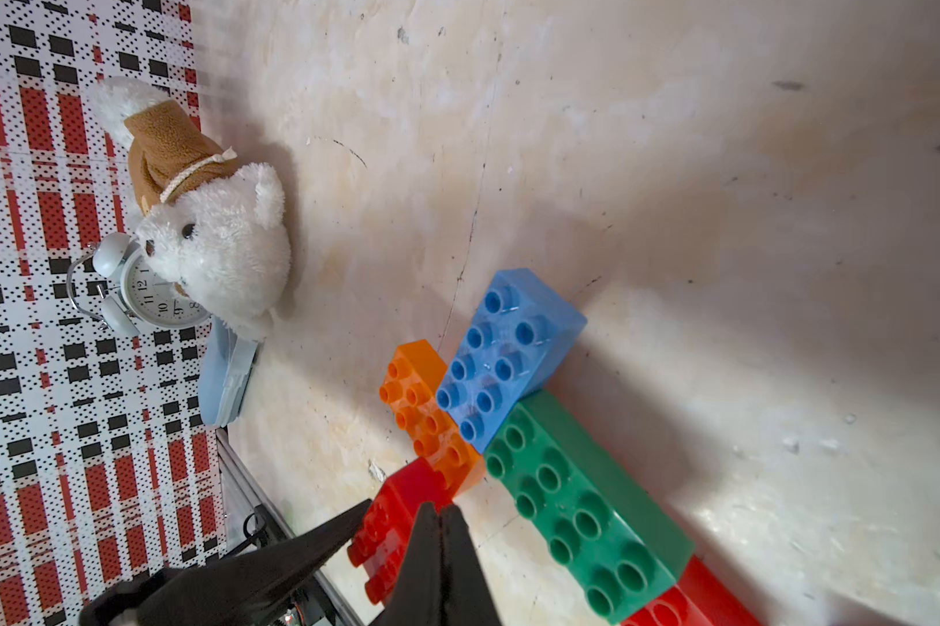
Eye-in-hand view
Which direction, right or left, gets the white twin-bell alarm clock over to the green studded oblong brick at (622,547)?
right

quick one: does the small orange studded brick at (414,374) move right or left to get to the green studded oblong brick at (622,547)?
right

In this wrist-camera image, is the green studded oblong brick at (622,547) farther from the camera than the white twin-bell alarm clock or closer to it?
closer

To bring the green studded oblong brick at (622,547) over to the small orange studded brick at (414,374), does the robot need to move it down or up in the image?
up

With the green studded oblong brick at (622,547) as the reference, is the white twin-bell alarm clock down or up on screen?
up

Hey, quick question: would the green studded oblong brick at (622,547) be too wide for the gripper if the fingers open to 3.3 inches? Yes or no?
no

